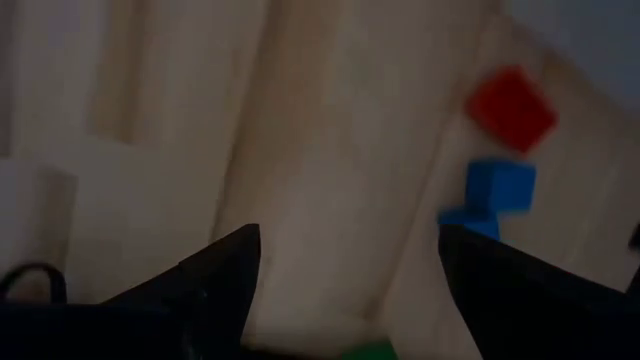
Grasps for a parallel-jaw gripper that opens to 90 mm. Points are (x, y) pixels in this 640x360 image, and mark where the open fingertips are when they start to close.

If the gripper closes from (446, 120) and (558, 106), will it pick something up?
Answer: Yes

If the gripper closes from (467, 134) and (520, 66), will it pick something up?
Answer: Yes

